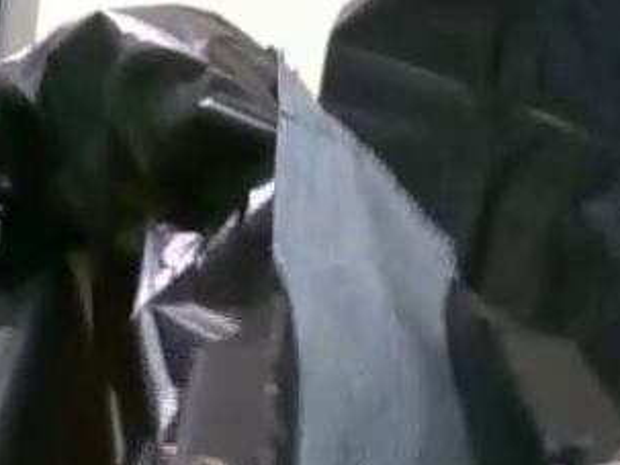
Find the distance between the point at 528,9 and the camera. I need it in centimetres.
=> 35.1 centimetres
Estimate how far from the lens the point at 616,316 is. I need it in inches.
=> 12.4 inches
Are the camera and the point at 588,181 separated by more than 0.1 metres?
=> yes
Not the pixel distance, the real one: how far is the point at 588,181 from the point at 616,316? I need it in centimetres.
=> 5.2 centimetres
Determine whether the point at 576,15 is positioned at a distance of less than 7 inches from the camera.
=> no
